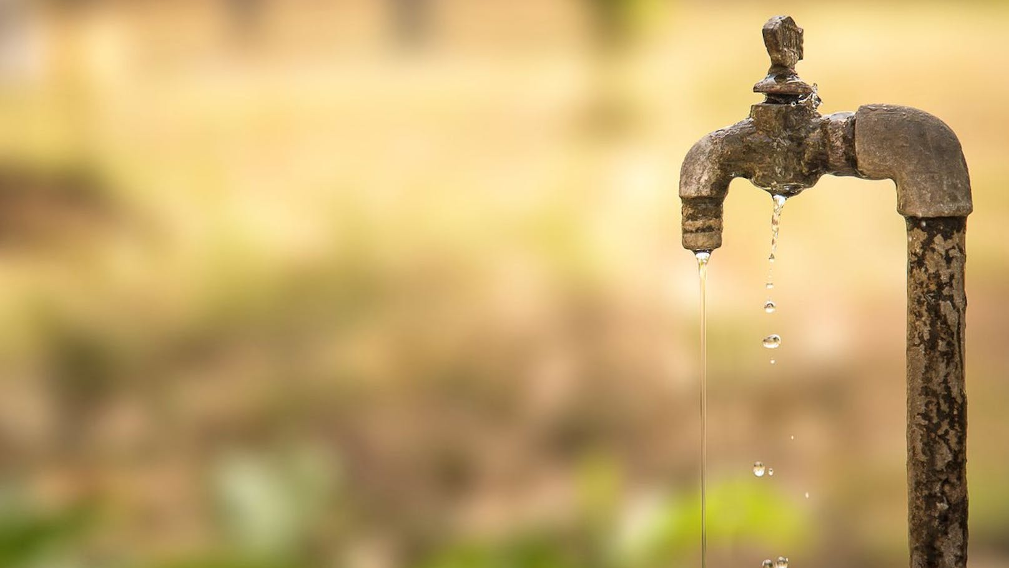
How far does the camera sit from the faucet knob located at (783, 62)?
[A] 57 inches [B] 40 inches [C] 28 inches
C

